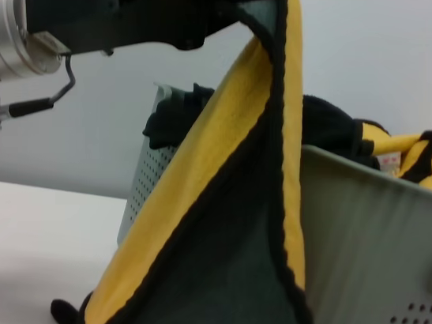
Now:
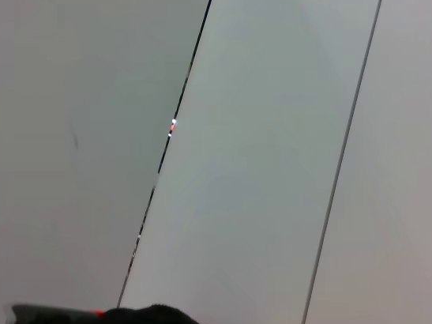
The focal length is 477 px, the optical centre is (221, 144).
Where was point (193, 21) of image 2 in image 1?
out of view
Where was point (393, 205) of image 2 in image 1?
out of view
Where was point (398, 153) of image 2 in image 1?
out of view
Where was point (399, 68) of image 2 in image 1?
out of view
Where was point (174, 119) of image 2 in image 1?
out of view
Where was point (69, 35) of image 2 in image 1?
out of view
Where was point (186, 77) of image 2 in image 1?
out of view
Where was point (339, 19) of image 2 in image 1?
out of view
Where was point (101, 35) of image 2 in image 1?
out of view
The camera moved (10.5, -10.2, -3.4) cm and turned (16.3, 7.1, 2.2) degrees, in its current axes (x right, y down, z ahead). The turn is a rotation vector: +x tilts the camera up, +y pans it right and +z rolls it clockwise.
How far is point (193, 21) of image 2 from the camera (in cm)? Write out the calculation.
In image 1: out of view, so can't triangulate
Estimated depth ~ 90.0 cm
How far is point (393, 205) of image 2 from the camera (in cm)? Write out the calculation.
In image 1: out of view, so can't triangulate
Estimated depth ~ 50.8 cm
